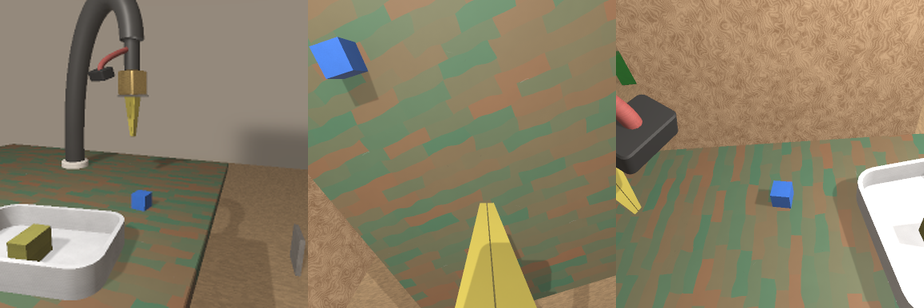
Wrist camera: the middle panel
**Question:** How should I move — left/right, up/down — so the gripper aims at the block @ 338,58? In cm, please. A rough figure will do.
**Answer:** 15 centimetres to the left and 12 centimetres up

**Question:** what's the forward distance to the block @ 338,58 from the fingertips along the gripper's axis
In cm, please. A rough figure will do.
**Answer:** roughly 9 centimetres

